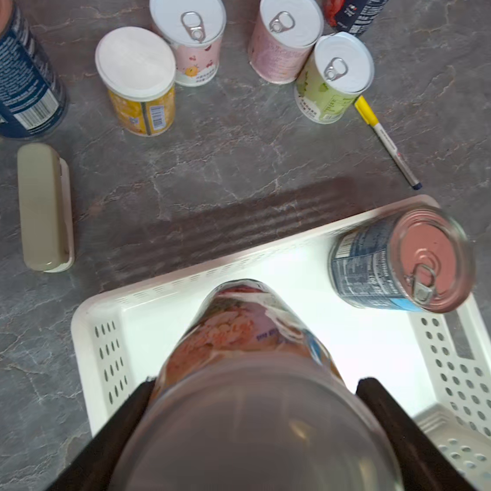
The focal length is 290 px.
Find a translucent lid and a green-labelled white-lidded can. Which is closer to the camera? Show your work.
Translucent lid: pixel (259, 424), depth: about 6.1 cm
Green-labelled white-lidded can: pixel (337, 72), depth: about 33.1 cm
Comparison: 6.1 < 33.1
Closer: translucent lid
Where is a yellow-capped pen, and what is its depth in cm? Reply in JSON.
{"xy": [390, 148], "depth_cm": 39.5}
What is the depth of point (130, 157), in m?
0.315
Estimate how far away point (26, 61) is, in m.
0.231
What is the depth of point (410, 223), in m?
0.251
